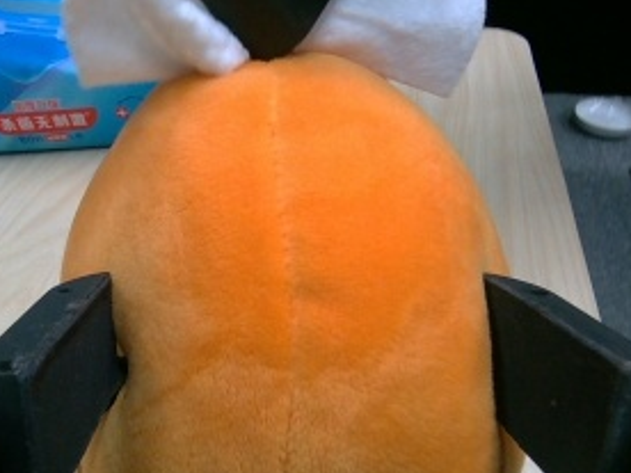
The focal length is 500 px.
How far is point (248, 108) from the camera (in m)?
0.084
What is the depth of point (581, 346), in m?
0.066
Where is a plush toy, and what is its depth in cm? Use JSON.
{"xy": [284, 225], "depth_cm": 7.6}
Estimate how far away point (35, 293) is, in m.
0.216
